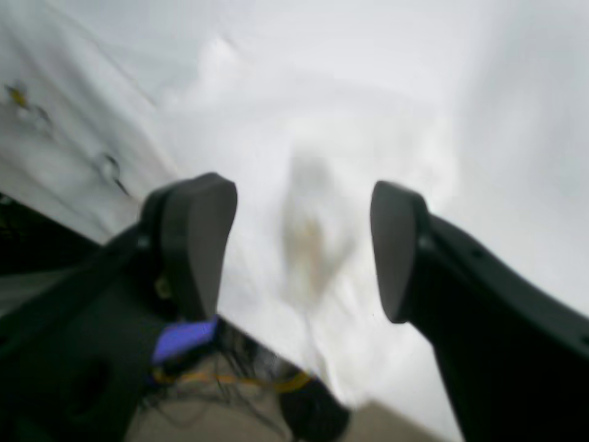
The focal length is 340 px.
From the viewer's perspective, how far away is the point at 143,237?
0.081m

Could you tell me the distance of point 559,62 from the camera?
181mm

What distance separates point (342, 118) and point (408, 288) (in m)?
0.160

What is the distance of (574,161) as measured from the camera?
181 mm

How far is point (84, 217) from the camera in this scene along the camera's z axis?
29.0cm

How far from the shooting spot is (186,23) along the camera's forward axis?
0.820 ft

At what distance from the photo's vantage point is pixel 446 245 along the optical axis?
76 millimetres

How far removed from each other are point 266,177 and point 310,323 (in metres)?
0.106

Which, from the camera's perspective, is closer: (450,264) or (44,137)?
(450,264)

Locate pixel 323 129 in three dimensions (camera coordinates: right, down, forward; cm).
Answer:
(1.9, -6.0, 22.3)

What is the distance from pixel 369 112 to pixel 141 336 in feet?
0.608

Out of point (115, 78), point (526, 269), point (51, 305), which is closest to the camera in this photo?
point (51, 305)

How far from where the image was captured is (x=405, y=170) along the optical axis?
20.8 cm

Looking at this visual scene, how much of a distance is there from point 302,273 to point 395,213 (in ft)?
0.480

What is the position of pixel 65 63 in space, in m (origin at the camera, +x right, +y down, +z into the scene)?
(-0.189, -0.130, 0.276)

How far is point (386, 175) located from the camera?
0.695ft

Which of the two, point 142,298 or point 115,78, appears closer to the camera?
point 142,298

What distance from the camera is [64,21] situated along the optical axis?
0.921 ft

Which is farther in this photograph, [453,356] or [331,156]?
[331,156]

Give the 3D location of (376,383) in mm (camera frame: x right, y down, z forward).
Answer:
(53, 105, 217)

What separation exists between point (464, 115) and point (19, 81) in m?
0.364

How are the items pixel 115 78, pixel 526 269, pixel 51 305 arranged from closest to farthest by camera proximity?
1. pixel 51 305
2. pixel 526 269
3. pixel 115 78

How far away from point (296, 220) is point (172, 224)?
0.155 m
